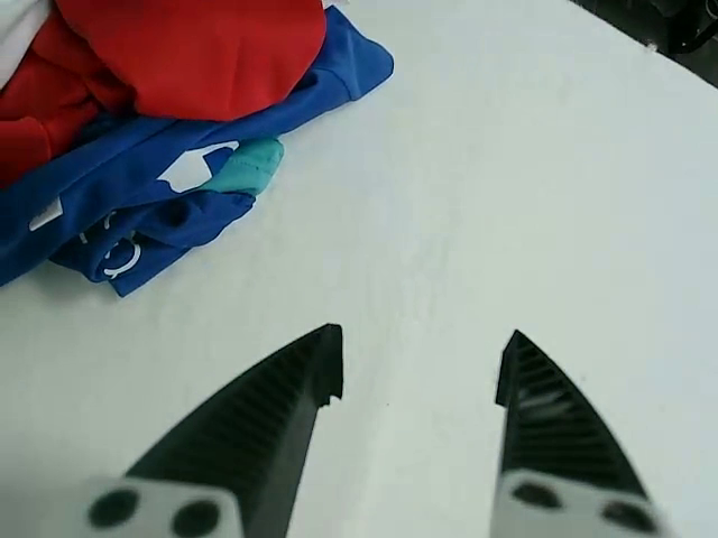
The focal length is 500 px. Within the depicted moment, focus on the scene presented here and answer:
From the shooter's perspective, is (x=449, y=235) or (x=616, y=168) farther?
(x=616, y=168)

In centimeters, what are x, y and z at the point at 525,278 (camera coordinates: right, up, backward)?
(10.6, -0.6, -34.4)

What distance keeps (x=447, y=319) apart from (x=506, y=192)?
0.11m

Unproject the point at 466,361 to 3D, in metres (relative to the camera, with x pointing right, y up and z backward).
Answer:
(0.059, -0.057, -0.312)

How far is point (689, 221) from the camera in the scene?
416 mm

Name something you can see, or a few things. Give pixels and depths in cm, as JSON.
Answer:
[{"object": "counter", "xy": [505, 168], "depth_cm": 36.3}, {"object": "blue shirt", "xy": [125, 181], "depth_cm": 21.2}, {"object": "teal shirt", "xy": [248, 168], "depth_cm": 26.2}, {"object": "red shirt", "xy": [192, 46], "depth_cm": 20.2}]

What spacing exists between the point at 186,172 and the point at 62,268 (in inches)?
3.28

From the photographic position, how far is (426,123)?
34.9 cm

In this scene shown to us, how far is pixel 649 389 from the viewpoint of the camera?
1.167 feet

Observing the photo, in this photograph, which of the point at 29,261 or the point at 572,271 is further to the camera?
the point at 572,271

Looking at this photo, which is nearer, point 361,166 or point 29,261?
point 29,261

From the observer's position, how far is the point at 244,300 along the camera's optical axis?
27.5 centimetres

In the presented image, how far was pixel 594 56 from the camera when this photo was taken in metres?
0.43

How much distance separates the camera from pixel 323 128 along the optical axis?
1.048 ft

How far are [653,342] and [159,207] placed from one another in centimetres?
34.1

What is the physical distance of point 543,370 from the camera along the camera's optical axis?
0.12m

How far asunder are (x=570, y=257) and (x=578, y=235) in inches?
0.77

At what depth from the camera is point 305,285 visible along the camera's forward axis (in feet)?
0.95
